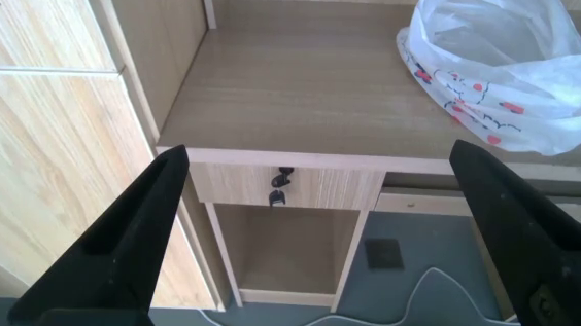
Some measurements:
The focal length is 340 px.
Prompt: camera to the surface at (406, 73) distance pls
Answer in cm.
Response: 58.5 centimeters

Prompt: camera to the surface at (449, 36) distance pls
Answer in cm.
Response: 64.7 centimeters

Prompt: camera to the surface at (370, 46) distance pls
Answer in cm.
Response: 63.9 centimeters

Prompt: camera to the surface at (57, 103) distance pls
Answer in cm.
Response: 41.1 centimeters

